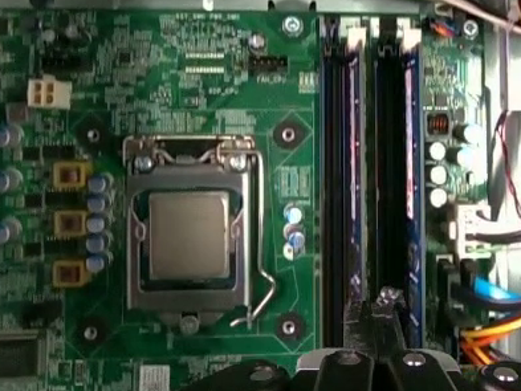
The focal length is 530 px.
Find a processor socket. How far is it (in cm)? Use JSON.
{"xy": [187, 237], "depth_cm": 19.9}
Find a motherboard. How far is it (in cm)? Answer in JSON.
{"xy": [89, 70], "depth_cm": 20.4}
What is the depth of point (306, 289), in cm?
20.7
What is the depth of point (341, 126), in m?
0.207
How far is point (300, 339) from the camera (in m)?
0.206
